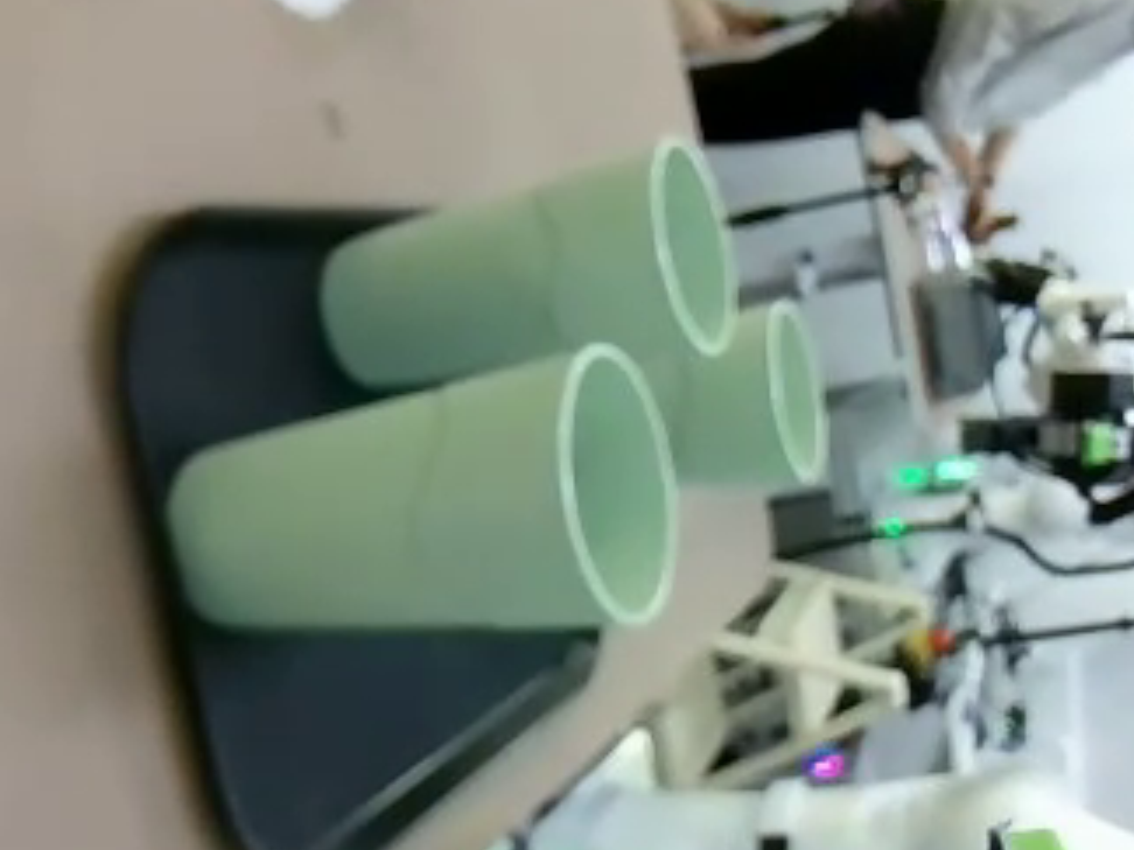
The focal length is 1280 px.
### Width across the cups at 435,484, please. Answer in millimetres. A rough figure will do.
Looks like 73 millimetres.

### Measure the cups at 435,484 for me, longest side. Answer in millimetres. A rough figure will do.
Approximately 174 millimetres.

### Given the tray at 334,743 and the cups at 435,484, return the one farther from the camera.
The tray, by depth.

